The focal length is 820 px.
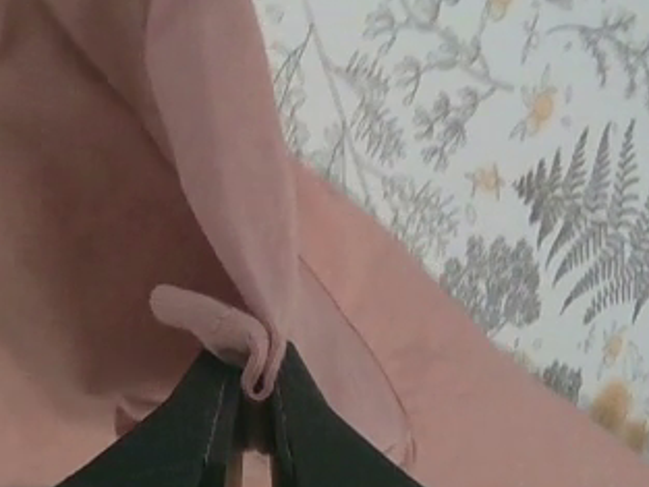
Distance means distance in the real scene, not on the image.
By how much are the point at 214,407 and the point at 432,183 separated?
0.248 meters

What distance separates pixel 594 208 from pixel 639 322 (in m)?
0.089

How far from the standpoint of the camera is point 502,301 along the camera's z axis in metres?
0.388

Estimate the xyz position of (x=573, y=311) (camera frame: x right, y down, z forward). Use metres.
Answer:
(0.126, 0.035, 0.424)

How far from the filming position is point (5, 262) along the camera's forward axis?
0.214 metres

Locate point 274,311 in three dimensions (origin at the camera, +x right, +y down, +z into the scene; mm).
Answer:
(-9, 12, 139)

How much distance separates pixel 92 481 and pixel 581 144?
14.00 inches

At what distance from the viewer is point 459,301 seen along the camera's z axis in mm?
370

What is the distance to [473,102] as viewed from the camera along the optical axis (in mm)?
348

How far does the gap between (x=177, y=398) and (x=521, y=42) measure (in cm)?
28.9

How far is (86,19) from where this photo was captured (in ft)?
0.679

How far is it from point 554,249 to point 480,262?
0.172 ft

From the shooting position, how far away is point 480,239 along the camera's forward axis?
36.9 centimetres

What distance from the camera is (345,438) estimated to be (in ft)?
0.314

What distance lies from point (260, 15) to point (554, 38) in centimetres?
15.5

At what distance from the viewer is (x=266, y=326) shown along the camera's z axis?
5.39 inches

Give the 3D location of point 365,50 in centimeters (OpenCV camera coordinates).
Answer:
(1.5, -7.2, 30.7)

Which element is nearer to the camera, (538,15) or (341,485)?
(341,485)

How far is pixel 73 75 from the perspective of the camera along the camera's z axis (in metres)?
0.212
